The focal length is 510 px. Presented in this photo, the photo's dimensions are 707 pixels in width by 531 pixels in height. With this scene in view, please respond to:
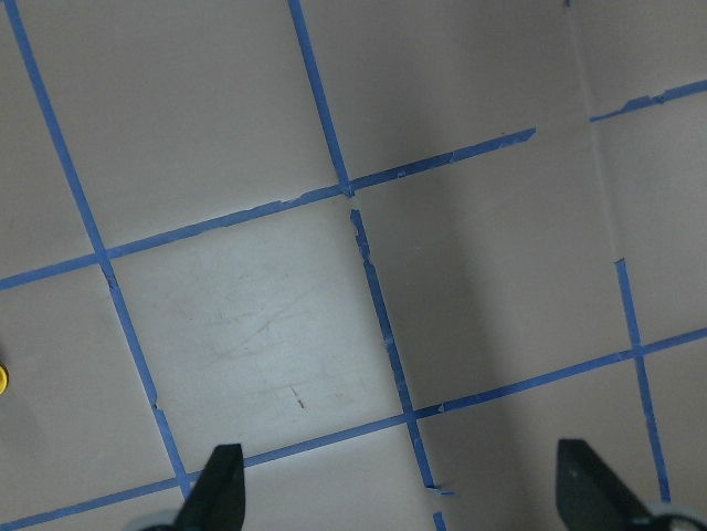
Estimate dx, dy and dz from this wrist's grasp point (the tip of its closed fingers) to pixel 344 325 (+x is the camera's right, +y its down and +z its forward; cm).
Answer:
(-2.5, 0.0, 34.5)

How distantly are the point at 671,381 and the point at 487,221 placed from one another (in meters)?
0.26

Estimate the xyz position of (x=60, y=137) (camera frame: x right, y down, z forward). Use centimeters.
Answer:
(-27.1, -11.9, 46.8)

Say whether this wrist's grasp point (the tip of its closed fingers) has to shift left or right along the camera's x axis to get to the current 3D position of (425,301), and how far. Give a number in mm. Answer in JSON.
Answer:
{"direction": "right", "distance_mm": 56}

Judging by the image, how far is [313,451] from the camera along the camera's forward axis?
525mm

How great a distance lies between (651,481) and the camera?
54.3cm

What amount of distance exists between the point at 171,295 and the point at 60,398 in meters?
0.15

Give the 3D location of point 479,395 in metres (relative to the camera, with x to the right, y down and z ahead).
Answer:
(0.125, 0.130, 0.521)

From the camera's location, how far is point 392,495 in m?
0.54

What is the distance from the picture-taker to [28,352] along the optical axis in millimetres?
498

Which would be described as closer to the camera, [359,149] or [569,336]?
[359,149]

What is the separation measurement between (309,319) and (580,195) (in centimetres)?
28.8

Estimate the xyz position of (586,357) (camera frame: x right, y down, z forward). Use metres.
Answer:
(0.232, 0.091, 0.519)

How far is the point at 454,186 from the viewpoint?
0.49m

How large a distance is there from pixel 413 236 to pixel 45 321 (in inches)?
14.36

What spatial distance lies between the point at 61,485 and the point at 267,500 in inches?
8.30

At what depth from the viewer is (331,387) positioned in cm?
51.5

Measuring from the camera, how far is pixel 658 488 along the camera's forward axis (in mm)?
545

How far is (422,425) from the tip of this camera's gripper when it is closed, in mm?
382

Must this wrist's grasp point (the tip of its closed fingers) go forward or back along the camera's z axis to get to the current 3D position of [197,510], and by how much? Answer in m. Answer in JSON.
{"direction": "back", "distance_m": 0.048}

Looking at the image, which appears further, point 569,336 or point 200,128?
point 569,336

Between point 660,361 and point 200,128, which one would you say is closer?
point 200,128

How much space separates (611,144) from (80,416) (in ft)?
1.91

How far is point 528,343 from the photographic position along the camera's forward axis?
51.4 cm

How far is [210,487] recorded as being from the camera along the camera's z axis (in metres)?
0.12
